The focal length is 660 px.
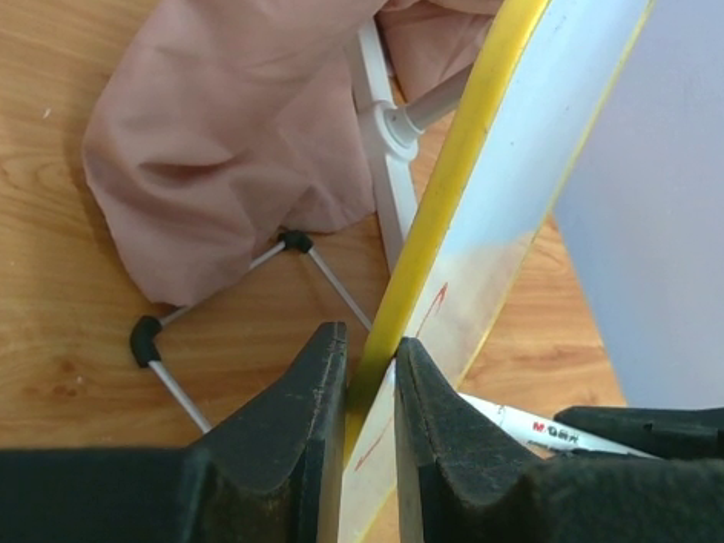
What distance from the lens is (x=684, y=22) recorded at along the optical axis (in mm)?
839

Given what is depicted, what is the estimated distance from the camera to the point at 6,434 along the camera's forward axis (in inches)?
9.98

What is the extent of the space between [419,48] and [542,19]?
53.5cm

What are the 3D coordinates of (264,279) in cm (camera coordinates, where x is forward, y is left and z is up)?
(39.6, 5.8, -0.5)

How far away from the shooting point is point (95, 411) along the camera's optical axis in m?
0.284

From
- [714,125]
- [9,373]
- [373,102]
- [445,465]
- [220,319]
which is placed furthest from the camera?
[714,125]

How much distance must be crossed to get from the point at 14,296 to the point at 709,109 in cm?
82.4

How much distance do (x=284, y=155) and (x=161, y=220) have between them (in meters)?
0.120

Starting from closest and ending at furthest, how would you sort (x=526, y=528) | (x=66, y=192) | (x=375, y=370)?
(x=526, y=528), (x=375, y=370), (x=66, y=192)

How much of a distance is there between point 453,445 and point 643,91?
2.962ft

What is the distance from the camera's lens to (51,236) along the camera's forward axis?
0.299m

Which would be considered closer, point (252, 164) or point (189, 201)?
point (189, 201)

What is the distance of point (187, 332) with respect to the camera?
338 mm

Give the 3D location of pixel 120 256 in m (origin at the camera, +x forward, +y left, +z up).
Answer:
(0.311, 0.113, 0.007)

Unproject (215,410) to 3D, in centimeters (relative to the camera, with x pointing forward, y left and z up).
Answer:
(33.1, 7.3, -6.9)

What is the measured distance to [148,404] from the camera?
0.999 ft

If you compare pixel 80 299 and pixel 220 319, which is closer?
pixel 80 299

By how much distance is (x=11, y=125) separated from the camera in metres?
0.305

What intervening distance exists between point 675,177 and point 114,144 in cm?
75.5

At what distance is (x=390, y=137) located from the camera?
1.741 ft

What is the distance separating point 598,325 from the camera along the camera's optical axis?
89.0cm

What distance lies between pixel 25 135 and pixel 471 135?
26.2cm

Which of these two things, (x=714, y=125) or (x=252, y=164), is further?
(x=714, y=125)
